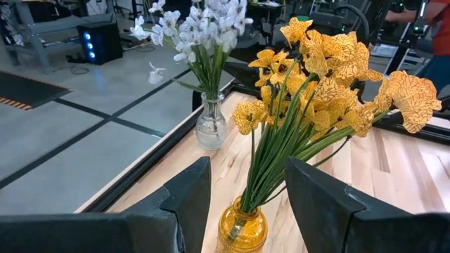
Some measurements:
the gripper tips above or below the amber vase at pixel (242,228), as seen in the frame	Above
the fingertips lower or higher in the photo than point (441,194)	Higher
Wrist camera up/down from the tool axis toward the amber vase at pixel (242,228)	Down
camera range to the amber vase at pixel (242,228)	274 millimeters
